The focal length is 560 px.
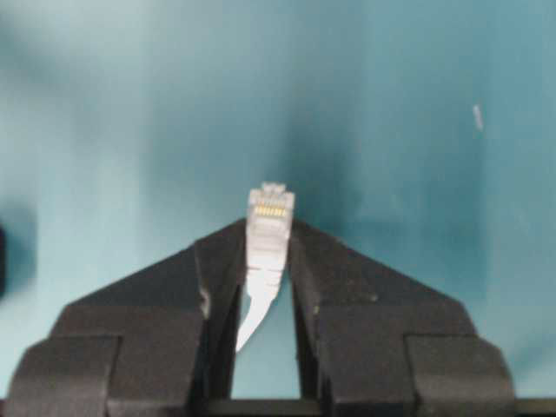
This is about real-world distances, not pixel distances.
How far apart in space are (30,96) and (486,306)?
15.4cm

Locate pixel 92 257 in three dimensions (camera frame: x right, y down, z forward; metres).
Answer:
(-0.059, 0.013, 0.182)

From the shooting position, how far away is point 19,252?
0.186 meters

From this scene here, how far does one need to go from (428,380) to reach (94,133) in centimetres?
13.9

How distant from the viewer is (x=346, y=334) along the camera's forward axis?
0.081 m

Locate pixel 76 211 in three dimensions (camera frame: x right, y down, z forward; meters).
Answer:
(-0.064, -0.002, 0.182)

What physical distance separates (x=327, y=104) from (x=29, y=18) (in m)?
0.099

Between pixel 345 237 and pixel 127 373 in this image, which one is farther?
pixel 345 237

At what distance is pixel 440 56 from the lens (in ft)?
0.516

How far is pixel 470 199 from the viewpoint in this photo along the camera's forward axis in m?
0.160

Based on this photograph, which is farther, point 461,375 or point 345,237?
point 345,237

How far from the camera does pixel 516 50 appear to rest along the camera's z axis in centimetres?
15.5

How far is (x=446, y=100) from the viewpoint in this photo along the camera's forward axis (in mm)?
158

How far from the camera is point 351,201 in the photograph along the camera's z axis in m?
0.166

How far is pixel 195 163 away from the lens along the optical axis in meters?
0.174

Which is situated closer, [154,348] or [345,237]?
[154,348]

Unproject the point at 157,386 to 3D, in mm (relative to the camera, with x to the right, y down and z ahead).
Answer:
(-15, 21, 70)

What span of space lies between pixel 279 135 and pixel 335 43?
31 millimetres

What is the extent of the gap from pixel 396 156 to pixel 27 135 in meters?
0.117

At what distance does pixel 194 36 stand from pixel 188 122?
0.084 ft

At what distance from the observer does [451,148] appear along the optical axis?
0.160 m
